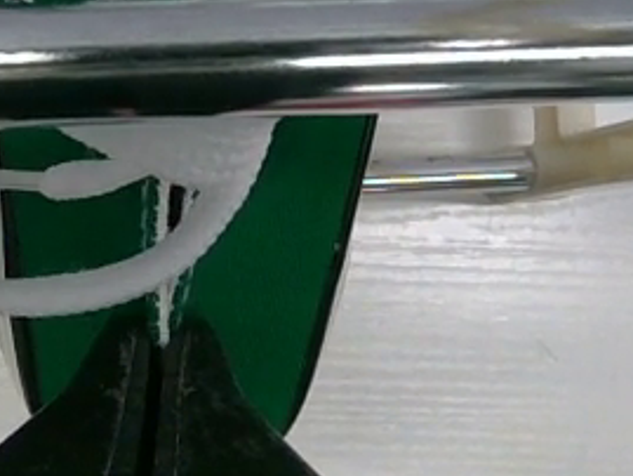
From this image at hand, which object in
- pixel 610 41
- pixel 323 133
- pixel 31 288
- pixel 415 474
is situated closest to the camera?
pixel 610 41

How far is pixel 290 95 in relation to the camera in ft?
0.310

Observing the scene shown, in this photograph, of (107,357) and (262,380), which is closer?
(107,357)

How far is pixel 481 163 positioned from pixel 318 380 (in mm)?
78

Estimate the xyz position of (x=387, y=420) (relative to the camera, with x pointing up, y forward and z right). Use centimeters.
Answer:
(-5.2, 26.7, 1.9)

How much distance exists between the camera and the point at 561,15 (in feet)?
0.316

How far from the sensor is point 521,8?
3.79 inches

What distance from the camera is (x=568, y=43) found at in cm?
9.6

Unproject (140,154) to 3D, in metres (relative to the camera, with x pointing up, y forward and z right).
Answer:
(0.010, 0.111, -0.022)

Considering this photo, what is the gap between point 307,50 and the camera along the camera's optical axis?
0.305ft

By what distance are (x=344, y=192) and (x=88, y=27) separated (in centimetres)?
7.0

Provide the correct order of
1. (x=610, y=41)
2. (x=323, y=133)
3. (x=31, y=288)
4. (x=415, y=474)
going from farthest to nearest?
(x=415, y=474), (x=323, y=133), (x=31, y=288), (x=610, y=41)

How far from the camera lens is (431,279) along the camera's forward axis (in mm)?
270

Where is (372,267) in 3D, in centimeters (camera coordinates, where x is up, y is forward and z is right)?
(-0.8, 26.7, 1.5)

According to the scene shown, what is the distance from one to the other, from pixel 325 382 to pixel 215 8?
183mm

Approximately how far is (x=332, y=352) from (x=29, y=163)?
0.150m

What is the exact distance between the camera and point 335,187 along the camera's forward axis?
0.499ft

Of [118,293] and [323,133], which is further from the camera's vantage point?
[323,133]

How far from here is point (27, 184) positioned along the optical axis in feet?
0.428

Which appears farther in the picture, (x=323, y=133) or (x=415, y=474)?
(x=415, y=474)

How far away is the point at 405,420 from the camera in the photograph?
26.8 cm

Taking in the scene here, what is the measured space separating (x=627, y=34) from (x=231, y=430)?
56 millimetres
